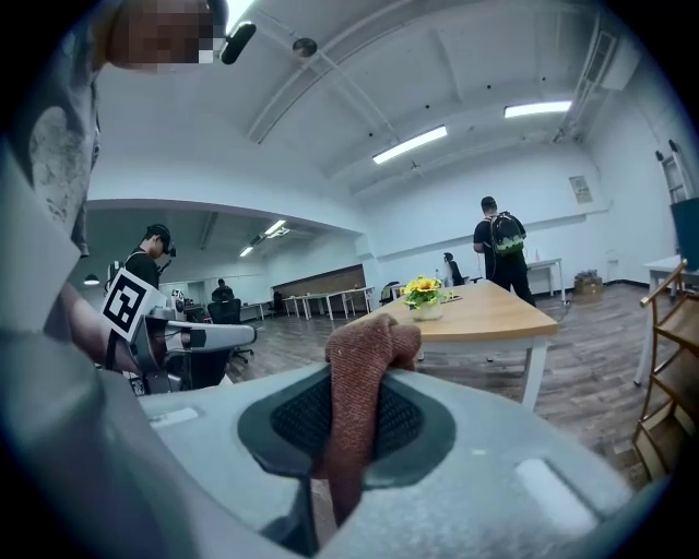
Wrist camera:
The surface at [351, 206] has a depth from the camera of 373.9 centimetres.
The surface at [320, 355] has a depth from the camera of 220.4 centimetres.
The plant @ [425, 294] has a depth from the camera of 60.1 centimetres.
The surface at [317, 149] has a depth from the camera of 251.2 centimetres.
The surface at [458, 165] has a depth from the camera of 273.3 centimetres.
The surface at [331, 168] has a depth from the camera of 303.2 centimetres.
